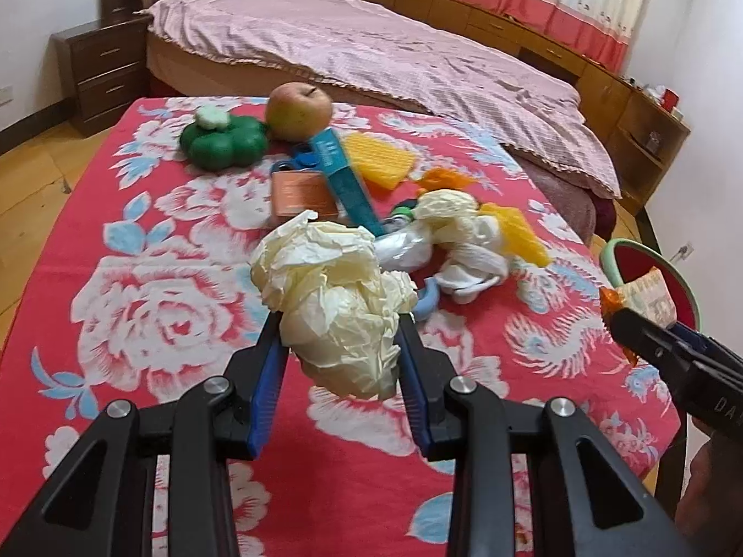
The span of the apple at column 299, row 110 from edge to edge is 7.1 centimeters.
Between the red flowered tablecloth at column 154, row 311 and the green pepper toy at column 223, row 138, the one that lies farther from the camera is the green pepper toy.
The distance from the camera to the apple at column 299, row 110 is 32.6 centimeters.
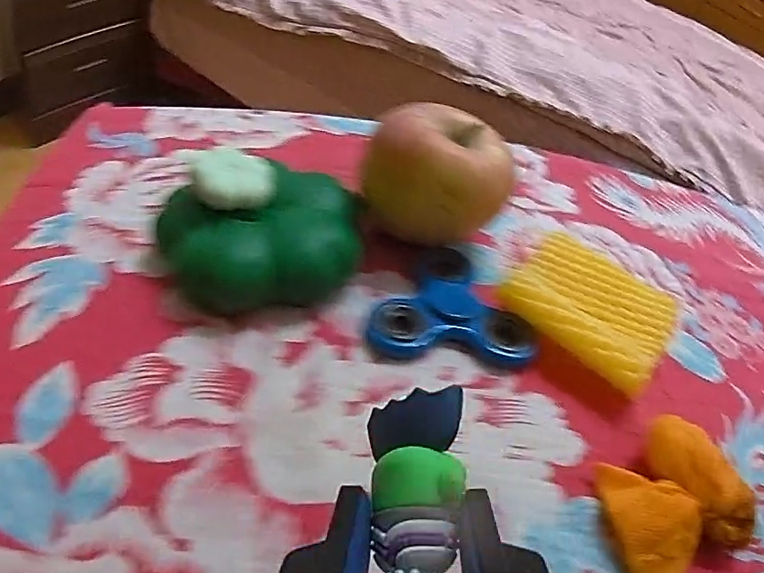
Between the nightstand at column 72, row 32 and the apple at column 437, row 170, the one that lies farther from the camera is the nightstand.
The distance from the camera to the blue fidget spinner at column 450, row 318 is 22.3 centimeters.
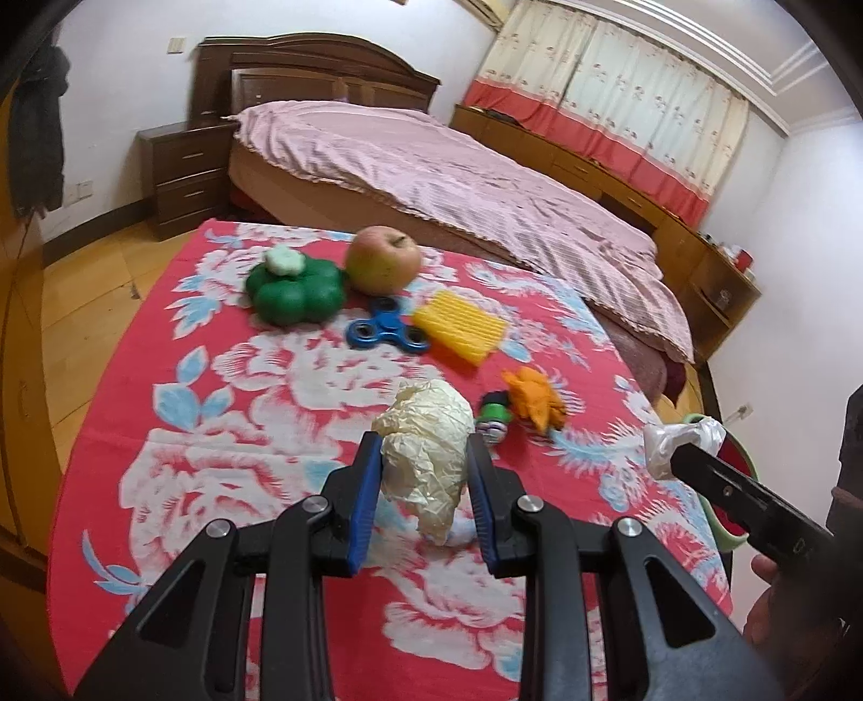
Between the green pepper toy at column 293, row 289 and the red flowered tablecloth at column 227, row 420, the one that lies farther from the camera is the green pepper toy.
The distance from the camera to the small green toy at column 493, row 415 is 23.6 centimeters.
